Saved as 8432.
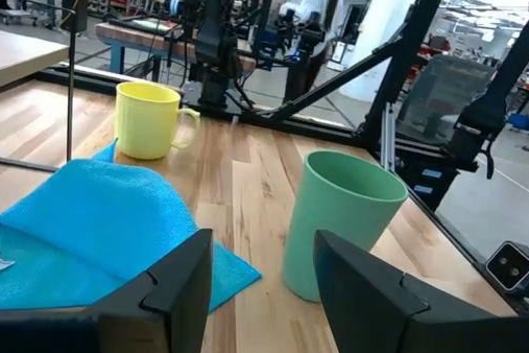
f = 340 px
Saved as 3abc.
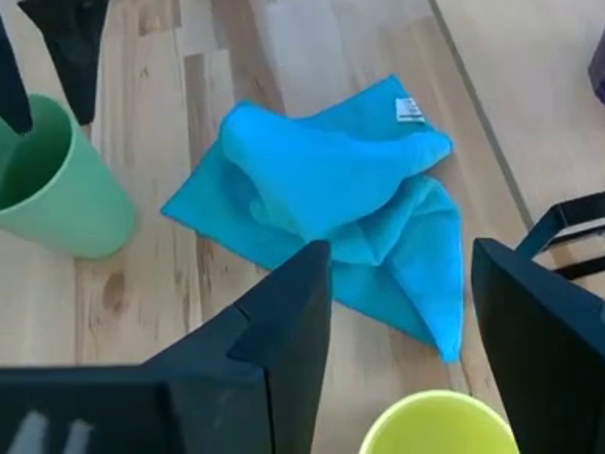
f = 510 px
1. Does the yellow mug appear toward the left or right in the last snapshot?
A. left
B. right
B. right
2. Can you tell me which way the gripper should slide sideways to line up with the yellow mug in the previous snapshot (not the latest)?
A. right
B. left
B. left
